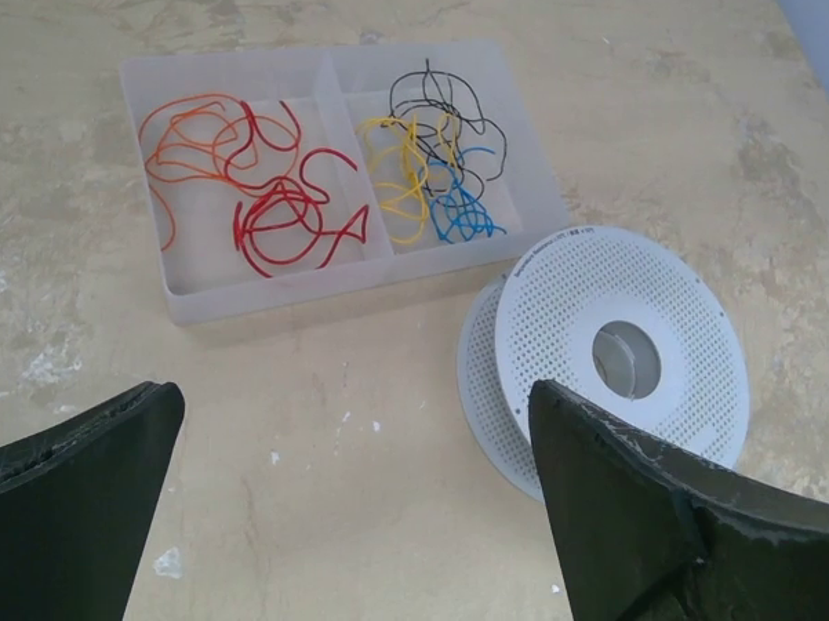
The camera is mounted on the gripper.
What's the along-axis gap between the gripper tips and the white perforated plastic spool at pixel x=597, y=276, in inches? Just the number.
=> 8.2
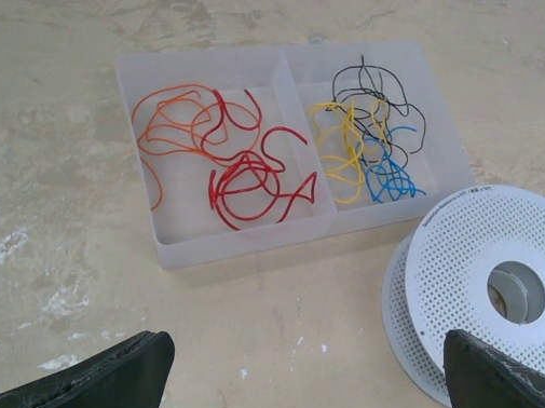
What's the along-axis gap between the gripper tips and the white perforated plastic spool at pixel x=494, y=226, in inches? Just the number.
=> 8.6
